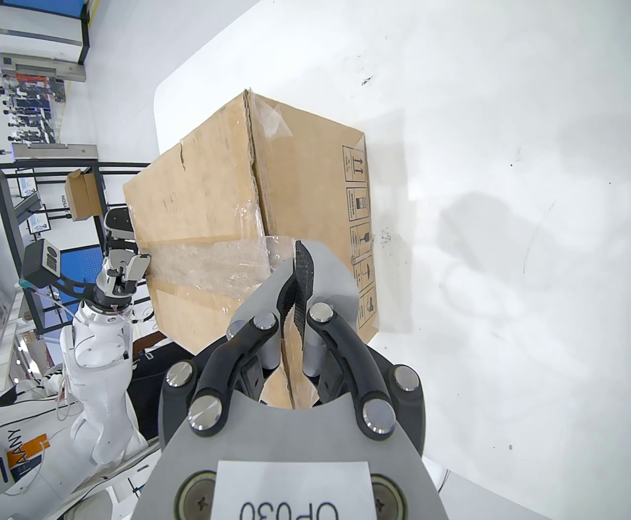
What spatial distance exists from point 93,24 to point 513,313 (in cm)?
475.5

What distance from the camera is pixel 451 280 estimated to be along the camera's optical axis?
0.757ft

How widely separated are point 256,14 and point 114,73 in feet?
11.03

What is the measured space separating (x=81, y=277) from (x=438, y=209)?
415.8 cm

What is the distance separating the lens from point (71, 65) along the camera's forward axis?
310.7 cm

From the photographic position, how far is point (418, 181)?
22.8 cm

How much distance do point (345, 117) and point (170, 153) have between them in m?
0.19

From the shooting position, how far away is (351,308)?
0.304ft

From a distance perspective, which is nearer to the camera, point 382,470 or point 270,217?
point 382,470

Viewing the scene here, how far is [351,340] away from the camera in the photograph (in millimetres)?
77

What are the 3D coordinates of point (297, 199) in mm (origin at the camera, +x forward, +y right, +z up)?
(177, -4, 40)

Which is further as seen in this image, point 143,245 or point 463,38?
point 143,245

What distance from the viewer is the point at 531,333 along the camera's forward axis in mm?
193

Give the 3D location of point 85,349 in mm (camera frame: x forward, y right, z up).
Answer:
(410, -394, -175)

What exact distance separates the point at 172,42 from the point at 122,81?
4.043ft

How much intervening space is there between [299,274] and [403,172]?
18.8 centimetres

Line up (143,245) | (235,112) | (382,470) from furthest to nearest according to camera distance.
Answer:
(143,245) > (235,112) > (382,470)

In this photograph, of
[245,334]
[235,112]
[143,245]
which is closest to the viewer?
[245,334]

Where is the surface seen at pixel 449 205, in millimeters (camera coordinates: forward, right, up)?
(215, 139, 44)

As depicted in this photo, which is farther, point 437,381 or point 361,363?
point 437,381

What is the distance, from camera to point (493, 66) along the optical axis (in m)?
0.17

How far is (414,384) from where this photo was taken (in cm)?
7.2

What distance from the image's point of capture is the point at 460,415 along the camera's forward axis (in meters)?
0.25
